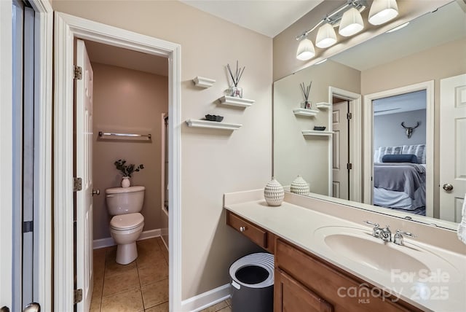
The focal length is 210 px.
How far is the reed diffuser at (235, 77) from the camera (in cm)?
183.3
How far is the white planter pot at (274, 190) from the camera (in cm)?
176.3
